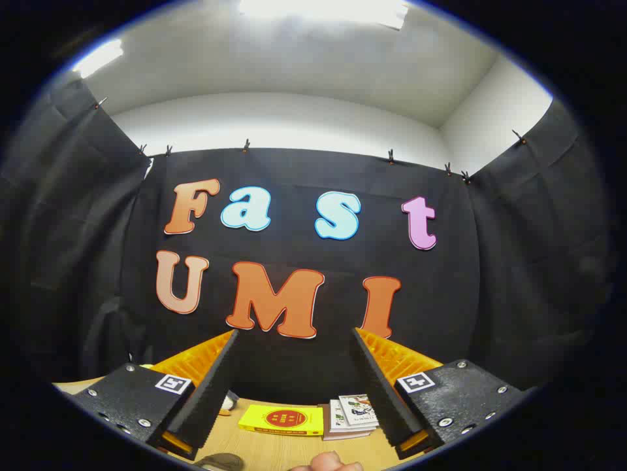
the point at (x=166, y=264) camera depth = 0.86 m
closer one (the point at (x=242, y=101), the point at (x=307, y=258)) = the point at (x=307, y=258)
camera-to-point at (x=345, y=93) distance = 1.91 m
more distant of the point at (x=454, y=285) / the point at (x=166, y=127) = the point at (x=166, y=127)
depth of the point at (x=204, y=103) = 1.72 m
measured distance the point at (x=166, y=264) to the point at (x=307, y=258) = 0.69 m
